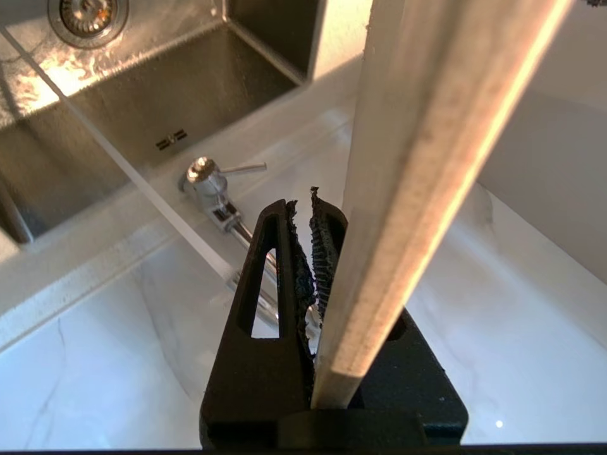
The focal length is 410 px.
camera to the spot at (494, 353) distance pls
Measure in inches. Return JSON.

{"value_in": 24.4}

Find the real distance, not the image one, between the spot at (202, 367) and the spot at (125, 419). Measure in inches. Return JSON.

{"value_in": 4.5}

distance from camera to the spot at (42, 305) (inches)? Return JSON.

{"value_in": 21.7}

Who's farther from the camera here, the spot at (125, 419) or the spot at (181, 327)? Return JSON.

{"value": "spot at (181, 327)"}

camera to the spot at (60, 258) distance pls
Measure in inches. Return JSON.

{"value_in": 21.3}

How far is the spot at (0, 273) from where the picture was taken (inches)? Return JSON.

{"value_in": 18.7}

What is the distance between the camera and the spot at (202, 367) (inches)? Return JSON.

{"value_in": 21.5}

